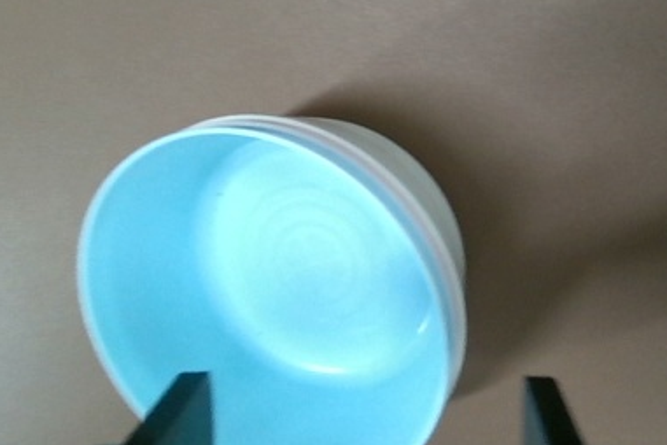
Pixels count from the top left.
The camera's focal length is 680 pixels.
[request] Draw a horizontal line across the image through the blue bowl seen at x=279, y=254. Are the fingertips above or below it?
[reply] below
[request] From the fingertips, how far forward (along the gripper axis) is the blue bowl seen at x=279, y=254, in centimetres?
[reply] 8.1 centimetres
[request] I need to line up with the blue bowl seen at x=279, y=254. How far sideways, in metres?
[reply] 0.038 metres left
